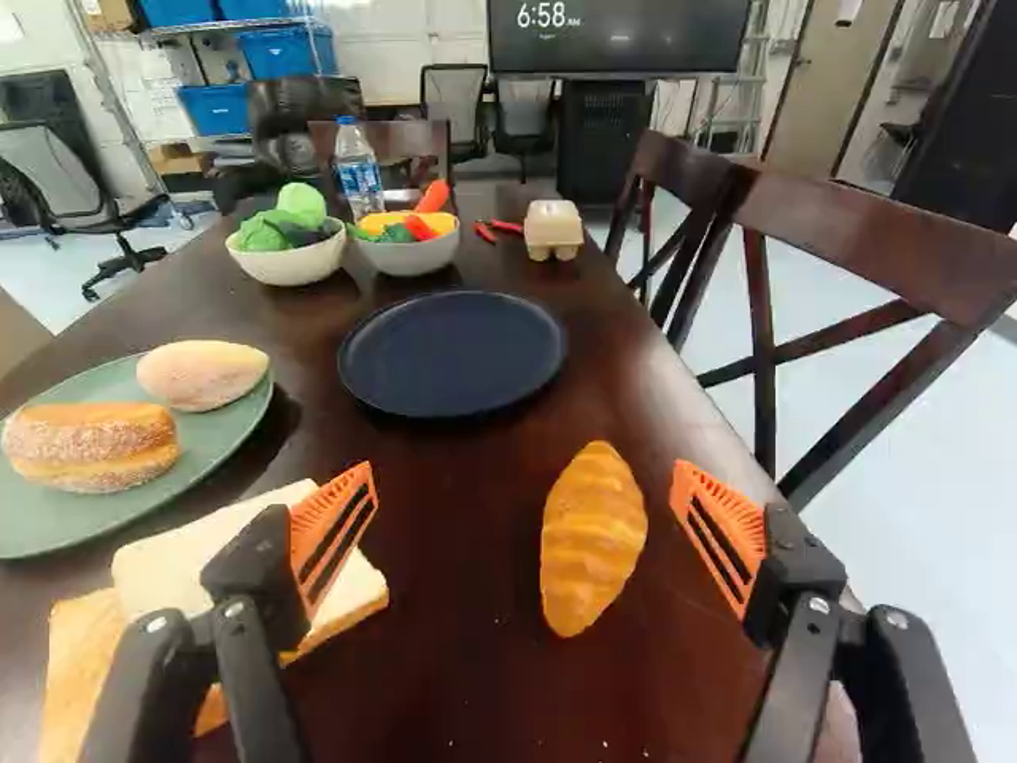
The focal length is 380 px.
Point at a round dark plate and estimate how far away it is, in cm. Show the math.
Pixel: (450, 353)
Endpoints: (337, 356), (564, 356)
Size in pixels = 564 - 337 = 227 px
Actual size ≈ 24.9 cm
Depth = focal length * actual size / size in pixels = 380 * 24.9 / 227 = 41.7 cm
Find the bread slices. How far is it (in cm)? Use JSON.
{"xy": [175, 568], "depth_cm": 20.8}
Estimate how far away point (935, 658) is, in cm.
8.9
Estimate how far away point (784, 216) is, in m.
0.486
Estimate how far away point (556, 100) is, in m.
2.899
